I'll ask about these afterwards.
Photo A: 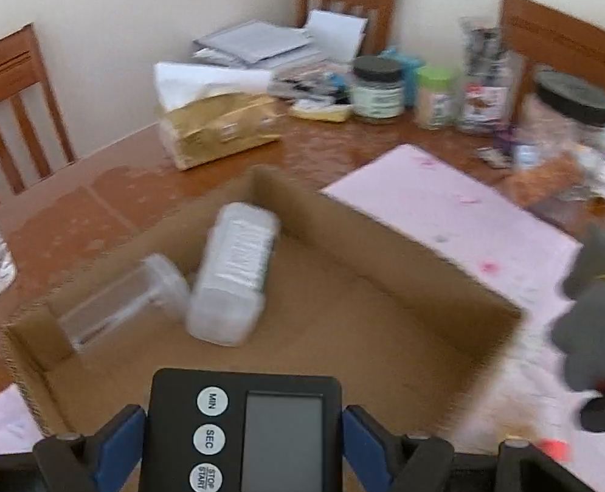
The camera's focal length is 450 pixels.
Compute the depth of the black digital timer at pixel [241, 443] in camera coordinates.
13.6 cm
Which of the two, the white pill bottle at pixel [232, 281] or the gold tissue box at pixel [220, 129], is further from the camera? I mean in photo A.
the gold tissue box
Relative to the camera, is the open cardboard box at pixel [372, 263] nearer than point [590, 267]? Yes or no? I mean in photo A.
no
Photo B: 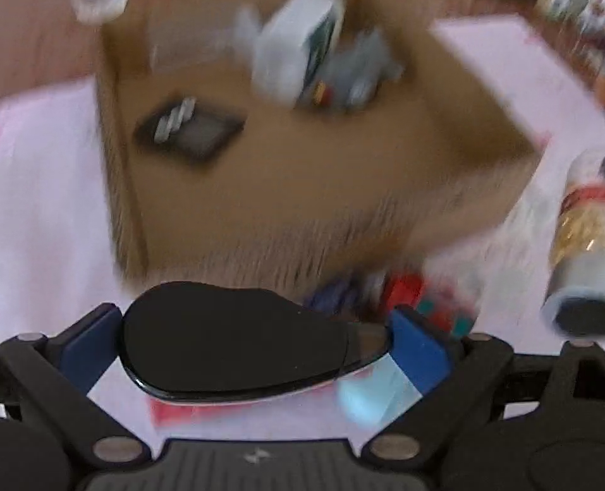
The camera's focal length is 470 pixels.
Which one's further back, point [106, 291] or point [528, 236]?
point [528, 236]
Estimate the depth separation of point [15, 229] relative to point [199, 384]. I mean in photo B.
15.8 cm
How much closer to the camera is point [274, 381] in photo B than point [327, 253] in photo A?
24.2 cm
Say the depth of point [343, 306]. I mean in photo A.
33.8 cm
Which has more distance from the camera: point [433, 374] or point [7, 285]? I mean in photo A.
point [7, 285]
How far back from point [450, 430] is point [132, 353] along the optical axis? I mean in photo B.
6.6 cm
